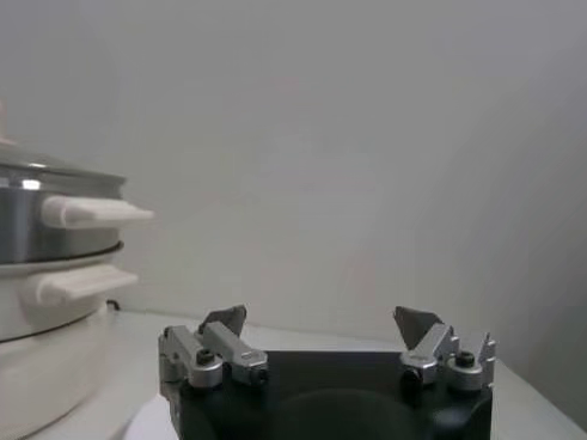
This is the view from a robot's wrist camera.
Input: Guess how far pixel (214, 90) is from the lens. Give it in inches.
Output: about 25.3 in
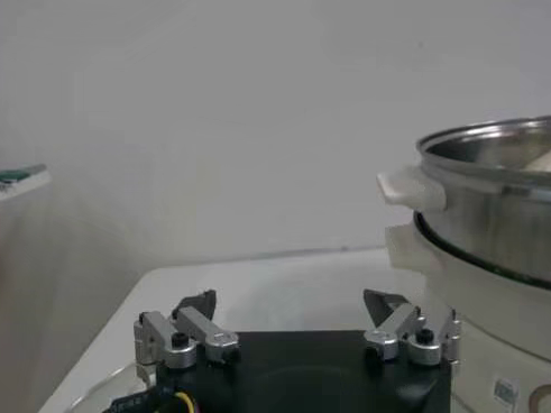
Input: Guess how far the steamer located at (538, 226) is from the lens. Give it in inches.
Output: about 8.5 in
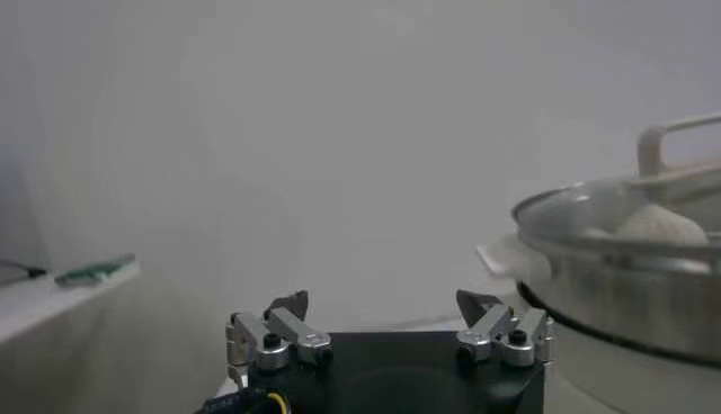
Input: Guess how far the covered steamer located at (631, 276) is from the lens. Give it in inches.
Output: about 8.7 in
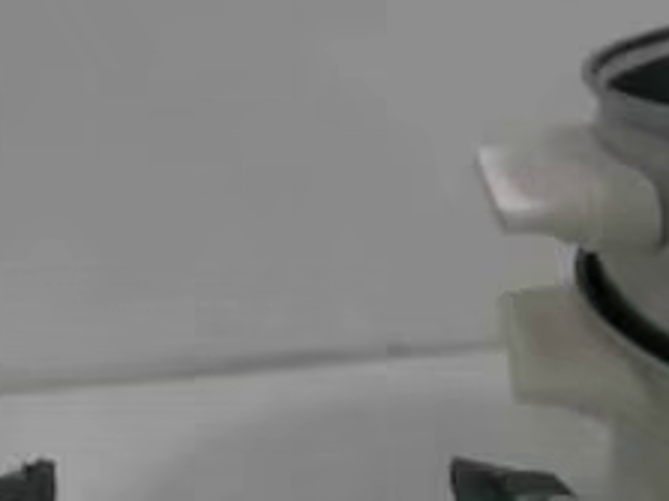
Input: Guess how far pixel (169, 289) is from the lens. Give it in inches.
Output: about 25.1 in
